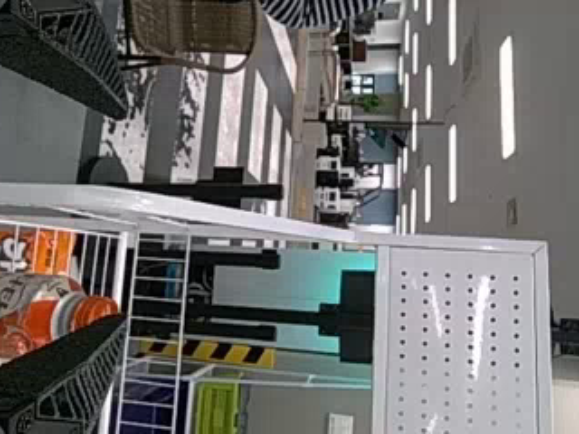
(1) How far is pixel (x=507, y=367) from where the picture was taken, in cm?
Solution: 44 cm
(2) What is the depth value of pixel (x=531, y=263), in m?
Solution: 0.45 m
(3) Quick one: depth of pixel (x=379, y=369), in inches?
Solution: 18 in
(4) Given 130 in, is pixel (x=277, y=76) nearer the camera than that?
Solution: no
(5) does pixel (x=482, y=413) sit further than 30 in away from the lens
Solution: no
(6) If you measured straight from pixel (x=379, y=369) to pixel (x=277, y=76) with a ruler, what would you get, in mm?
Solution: 5684 mm
